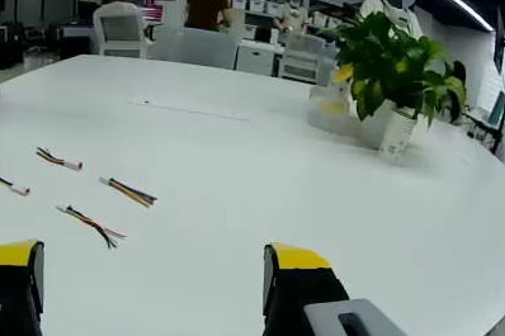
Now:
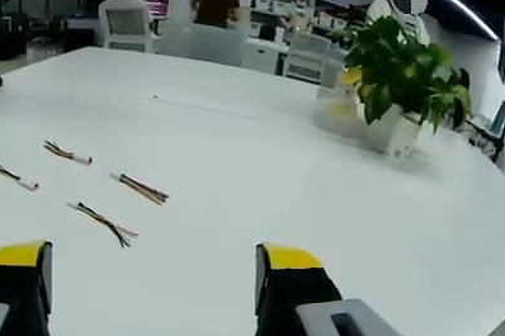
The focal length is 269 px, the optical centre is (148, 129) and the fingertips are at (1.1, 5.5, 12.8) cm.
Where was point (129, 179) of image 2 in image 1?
[118, 183]
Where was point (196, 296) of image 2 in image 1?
[184, 296]
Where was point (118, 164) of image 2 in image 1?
[108, 169]
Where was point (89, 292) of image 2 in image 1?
[78, 293]
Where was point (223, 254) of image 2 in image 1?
[213, 254]
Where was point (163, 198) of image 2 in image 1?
[150, 200]
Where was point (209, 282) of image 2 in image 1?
[199, 282]
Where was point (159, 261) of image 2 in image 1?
[147, 262]
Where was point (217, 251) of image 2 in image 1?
[207, 252]
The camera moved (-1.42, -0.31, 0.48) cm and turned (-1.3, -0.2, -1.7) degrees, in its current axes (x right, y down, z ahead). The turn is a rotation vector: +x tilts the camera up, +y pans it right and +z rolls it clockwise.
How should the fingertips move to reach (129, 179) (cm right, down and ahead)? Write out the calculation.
Match in image 1: (118, 183)
Lens distortion: small
Without the rotation = (118, 183) rotated by (1.3, 0.2, 1.7) degrees = (118, 176)
Parallax in x = 118 - 129 = -11 px
Pixels from centre = 118 - 148 = -30 px
Depth = (focal length × move right - pixels from centre × move ahead) / parallax = (269 × (-1.42) - (-30) × 0.48) / (-11) = (-381.98 - (-14.4)) / (-11) = -367.58 / (-11) = 33.4 cm
Right of the camera = (x - centre x) × depth / focal length = (129 - 148) × 33.4 / 269 = -2.4 cm
Down from the camera = (y - centre y) × depth / focal length = (179 - 129) × 33.4 / 269 = 6.2 cm
From the fingertips = (right, down, depth) - fingertips = (-2.4, 6.2, 33.4) - (1.1, 5.5, 12.8) = (-3.5, 0.7, 20.6) cm
Between the fingers? no
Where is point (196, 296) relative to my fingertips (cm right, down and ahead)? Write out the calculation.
Match in image 1: (184, 296)
Lens distortion: too large to triangulate
Depth ≈ 19.9 cm
Right of the camera ≈ 4.1 cm
Down from the camera ≈ 14.5 cm
From the fingertips = (right, down, depth) - fingertips = (4.1, 14.5, 19.9) - (1.1, 5.5, 12.8) = (3.0, 9.0, 7.1) cm
Between the fingers? no
